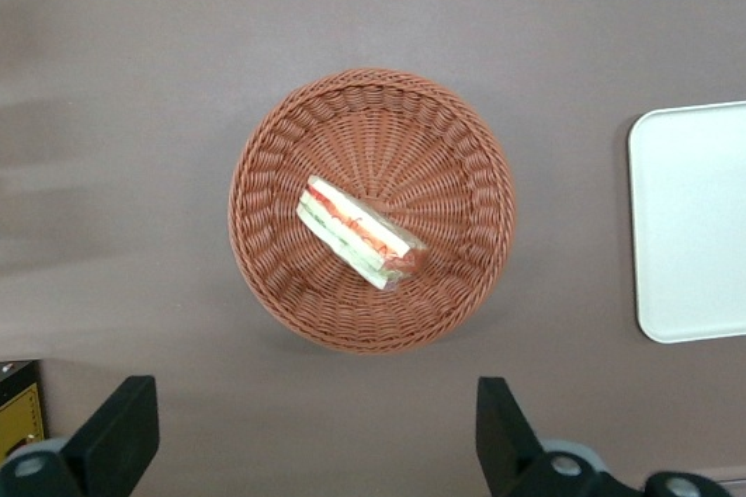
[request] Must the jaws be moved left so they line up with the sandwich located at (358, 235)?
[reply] no
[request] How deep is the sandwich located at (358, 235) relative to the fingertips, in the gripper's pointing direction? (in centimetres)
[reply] approximately 34.9 centimetres
